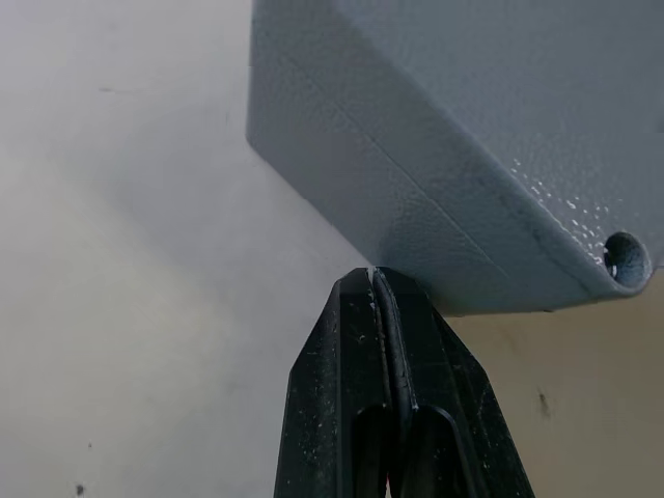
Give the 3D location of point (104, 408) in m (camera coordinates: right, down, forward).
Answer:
(-0.048, 0.034, 0.085)

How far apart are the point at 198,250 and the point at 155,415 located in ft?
0.123

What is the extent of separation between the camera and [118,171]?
9.6 centimetres

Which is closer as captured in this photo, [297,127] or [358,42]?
[358,42]

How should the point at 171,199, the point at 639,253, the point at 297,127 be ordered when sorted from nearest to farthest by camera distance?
the point at 639,253, the point at 297,127, the point at 171,199

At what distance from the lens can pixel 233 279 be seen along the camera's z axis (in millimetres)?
98

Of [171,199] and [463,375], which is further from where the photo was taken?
[171,199]

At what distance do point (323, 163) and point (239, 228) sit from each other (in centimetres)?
3.2

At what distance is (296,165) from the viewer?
9.1 centimetres

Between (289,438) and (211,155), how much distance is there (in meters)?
0.073

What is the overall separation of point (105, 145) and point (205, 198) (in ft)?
0.088

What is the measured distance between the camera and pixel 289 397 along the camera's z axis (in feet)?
0.202

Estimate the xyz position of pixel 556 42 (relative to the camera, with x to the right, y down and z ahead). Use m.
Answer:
(0.035, -0.032, 0.063)

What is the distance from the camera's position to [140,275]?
3.63 inches

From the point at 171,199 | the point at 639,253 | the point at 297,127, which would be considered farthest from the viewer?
the point at 171,199

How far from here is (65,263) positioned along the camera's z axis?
0.292 ft

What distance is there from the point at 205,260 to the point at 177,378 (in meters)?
0.027

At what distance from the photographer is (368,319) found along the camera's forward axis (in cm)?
7.4

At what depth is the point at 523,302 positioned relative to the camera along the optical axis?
66mm

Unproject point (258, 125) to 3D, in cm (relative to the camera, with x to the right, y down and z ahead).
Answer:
(-1.6, -2.7, 9.0)

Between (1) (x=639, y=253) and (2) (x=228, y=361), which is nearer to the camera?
(1) (x=639, y=253)

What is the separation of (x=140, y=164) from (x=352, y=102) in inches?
2.39

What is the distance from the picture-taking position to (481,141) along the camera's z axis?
58 millimetres
